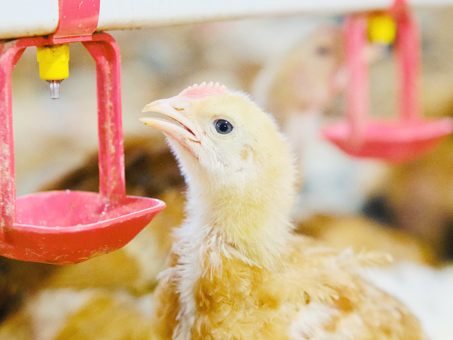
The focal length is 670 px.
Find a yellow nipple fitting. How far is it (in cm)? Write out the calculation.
Location: (54, 65)
Endpoints: (53, 45), (55, 99)
Apparent size = √((55 - 53)² + (99 - 45)²) = 54 px
Actual size ≈ 2.8 cm
Distance from the camera = focal length · actual size / apparent size = 670 · 2.8 / 54 = 34.7 cm
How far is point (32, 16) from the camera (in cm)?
32.0
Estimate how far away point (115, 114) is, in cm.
37.0
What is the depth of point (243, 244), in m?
0.40
